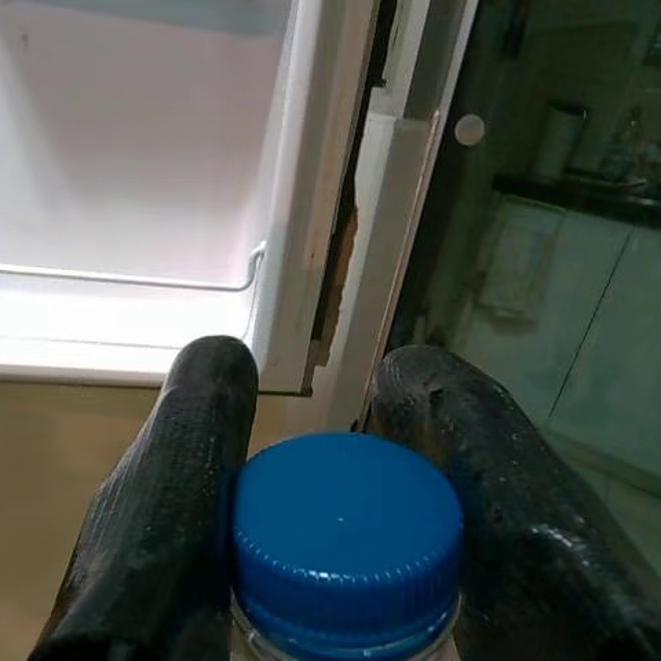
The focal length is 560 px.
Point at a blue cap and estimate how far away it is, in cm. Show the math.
Location: (349, 522)
Endpoints: (236, 546), (460, 546)
Size in the image = 460 - 236 = 224 px
Real size ≈ 2.5 cm
Depth = focal length · real size / size in the image = 560 · 2.5 / 224 = 6.2 cm
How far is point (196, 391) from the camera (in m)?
0.076
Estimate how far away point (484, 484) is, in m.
0.065
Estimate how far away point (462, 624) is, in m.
0.071
